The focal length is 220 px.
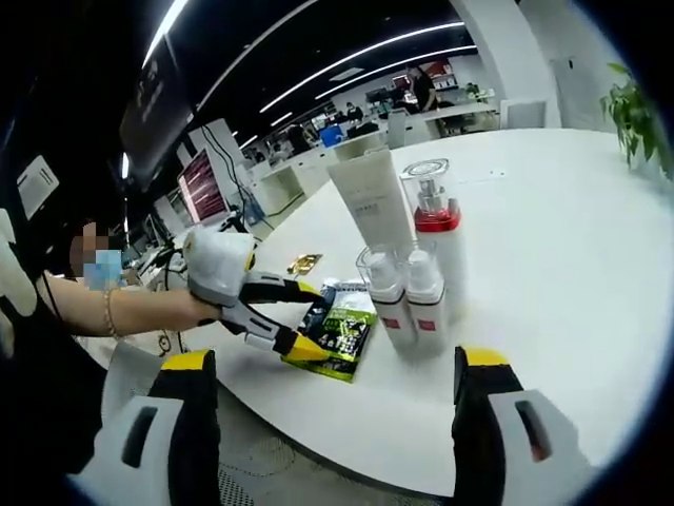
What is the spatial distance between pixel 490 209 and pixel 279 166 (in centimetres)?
373.6

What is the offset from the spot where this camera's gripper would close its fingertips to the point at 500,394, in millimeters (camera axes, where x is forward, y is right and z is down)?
(-74, 53, -2)

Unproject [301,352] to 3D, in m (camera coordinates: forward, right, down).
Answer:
(0.233, -0.036, 0.111)

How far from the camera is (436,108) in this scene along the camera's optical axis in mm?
2457

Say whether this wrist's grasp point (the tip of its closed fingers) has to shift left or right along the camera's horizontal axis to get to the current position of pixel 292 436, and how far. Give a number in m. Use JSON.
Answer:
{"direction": "left", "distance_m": 0.056}

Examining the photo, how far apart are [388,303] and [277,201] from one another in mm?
3875

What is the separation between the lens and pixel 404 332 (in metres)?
0.20

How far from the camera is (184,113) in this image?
39.3cm

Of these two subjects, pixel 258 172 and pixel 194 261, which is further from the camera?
pixel 258 172

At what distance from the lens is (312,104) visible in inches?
188.32

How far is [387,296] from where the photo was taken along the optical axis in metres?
0.18

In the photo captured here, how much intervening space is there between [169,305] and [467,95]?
4045 millimetres

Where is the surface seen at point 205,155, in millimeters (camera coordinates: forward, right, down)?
(569, -403, -311)

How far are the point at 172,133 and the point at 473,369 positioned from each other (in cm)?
76.1

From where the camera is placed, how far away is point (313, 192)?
10.239 ft

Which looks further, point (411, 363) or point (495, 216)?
point (495, 216)

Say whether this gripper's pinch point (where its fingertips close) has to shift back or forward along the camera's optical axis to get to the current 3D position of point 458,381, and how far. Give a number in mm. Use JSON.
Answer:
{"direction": "back", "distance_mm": 46}

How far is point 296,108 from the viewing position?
188.06 inches

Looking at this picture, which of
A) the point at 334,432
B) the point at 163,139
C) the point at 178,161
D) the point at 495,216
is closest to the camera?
the point at 334,432

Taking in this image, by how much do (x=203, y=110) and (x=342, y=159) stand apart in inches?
130.87

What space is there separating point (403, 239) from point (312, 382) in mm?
191

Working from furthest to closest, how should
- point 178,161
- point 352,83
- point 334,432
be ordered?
point 352,83
point 178,161
point 334,432

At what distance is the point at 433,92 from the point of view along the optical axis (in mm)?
2375

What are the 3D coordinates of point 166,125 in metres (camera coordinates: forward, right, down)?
(0.435, -0.492, -0.378)

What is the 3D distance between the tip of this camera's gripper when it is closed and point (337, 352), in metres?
0.14

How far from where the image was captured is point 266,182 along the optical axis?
11.746 ft
